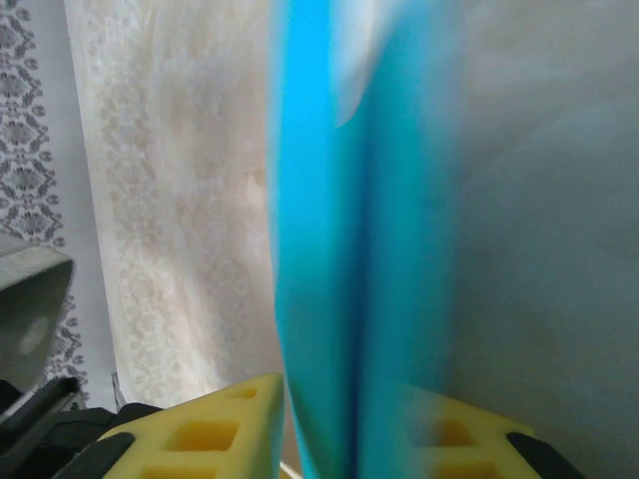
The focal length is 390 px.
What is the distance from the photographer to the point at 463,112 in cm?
7.3

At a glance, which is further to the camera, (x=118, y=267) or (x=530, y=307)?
(x=118, y=267)

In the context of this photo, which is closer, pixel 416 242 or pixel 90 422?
pixel 416 242

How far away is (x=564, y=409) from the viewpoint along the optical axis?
2.59 inches

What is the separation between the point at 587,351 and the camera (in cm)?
6.2

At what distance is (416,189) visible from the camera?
0.272ft

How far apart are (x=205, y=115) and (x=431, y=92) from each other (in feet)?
0.40

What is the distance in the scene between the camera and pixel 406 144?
0.275 ft

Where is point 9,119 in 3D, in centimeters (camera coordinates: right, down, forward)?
(-40.4, -16.3, 50.6)

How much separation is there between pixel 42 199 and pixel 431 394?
2.016 ft

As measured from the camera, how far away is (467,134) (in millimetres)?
73

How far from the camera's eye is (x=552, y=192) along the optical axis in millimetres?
63

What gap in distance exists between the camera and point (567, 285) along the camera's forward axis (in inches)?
2.47

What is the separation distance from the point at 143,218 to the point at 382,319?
0.814 feet

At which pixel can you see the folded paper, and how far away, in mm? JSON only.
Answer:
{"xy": [319, 249], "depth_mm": 107}

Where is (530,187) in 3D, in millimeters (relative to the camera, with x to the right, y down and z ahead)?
(35, -9, 65)

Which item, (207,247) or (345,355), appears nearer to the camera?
(345,355)

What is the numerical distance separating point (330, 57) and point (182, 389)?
0.806 ft
